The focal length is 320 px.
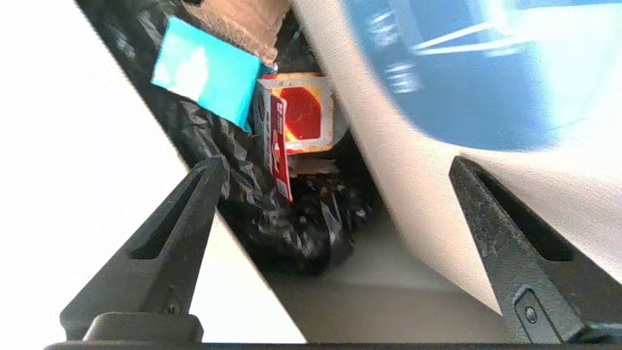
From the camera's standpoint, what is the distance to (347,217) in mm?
234

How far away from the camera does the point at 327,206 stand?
234 millimetres
